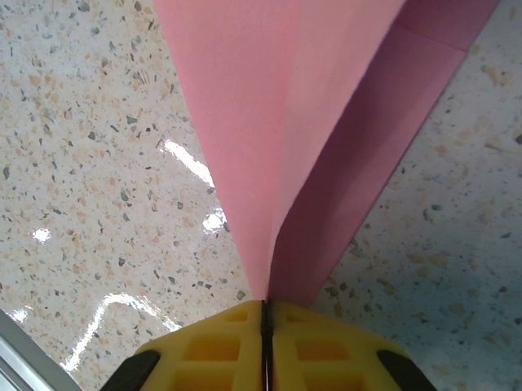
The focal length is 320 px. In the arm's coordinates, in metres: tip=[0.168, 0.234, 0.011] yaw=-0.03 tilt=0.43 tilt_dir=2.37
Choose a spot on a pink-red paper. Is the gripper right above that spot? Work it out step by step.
Pink-red paper: pixel (311, 94)
Spot straight below the gripper: (272, 308)
Error right in the picture ≈ 0.012 m
Error up in the picture ≈ 0.061 m
Picture right, in the arm's axes = (cos(yaw), sin(yaw)) = (cos(-0.03), sin(-0.03)) = (1.000, -0.030)
Picture up, in the arm's axes = (-sin(yaw), cos(yaw)) = (0.030, 1.000)
Move = error right × picture right + error up × picture up = 0.012 × (1.000, -0.030) + 0.061 × (0.030, 1.000) = (0.014, 0.061) m
New position = tip + move = (0.168, 0.234) + (0.014, 0.061) = (0.182, 0.295) m
Distance to move = √(0.014² + 0.061²) = 0.063 m
Lined up (within 0.02 m)? 0.063 ≥ 0.02, so no
